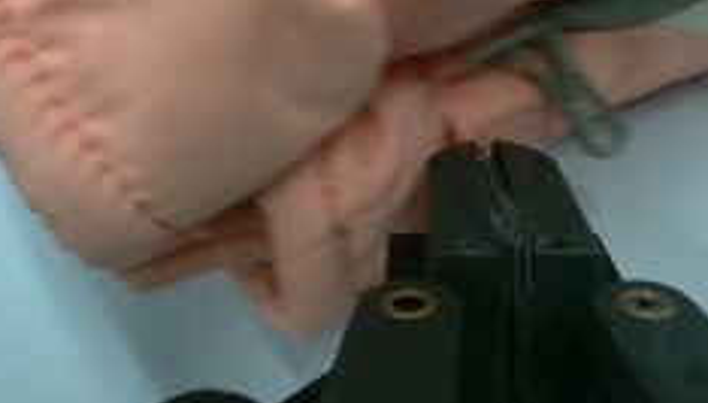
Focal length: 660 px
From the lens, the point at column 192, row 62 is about 0.088 meters away.
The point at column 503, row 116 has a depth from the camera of 0.109 meters.
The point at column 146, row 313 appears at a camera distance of 0.148 meters.
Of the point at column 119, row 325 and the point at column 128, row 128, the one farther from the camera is the point at column 119, row 325.
